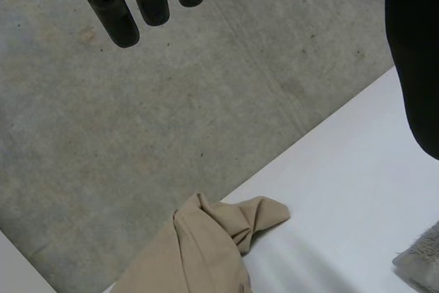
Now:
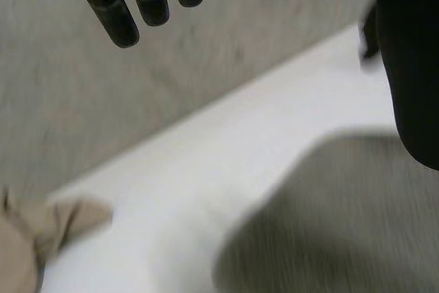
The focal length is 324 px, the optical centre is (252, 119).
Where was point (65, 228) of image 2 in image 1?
[253, 222]
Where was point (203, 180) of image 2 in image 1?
[374, 167]
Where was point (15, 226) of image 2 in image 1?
[215, 222]
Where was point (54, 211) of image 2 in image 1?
[240, 209]
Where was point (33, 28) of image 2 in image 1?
[183, 61]
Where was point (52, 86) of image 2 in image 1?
[202, 108]
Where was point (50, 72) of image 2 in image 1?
[200, 97]
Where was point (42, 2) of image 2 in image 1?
[188, 38]
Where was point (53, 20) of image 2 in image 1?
[197, 51]
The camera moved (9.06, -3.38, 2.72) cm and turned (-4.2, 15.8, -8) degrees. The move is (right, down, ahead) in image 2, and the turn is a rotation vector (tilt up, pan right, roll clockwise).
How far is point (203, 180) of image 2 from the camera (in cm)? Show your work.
Match in image 1: (374, 167)
Lens distortion: small
With the camera's turn undone = (374, 167) rotated by (4.2, -15.8, 8) degrees = (273, 150)
Shift in x = 273 - 203 = 70 px
Pixels from centre = 273 - 252 = 21 px
Depth = (focal length × move right - pixels from centre × move ahead) / shift = (324 × 9.06 - 21 × 2.72) / 70 = (2935.44 - 57.12) / 70 = 2878.32 / 70 = 41.1 cm
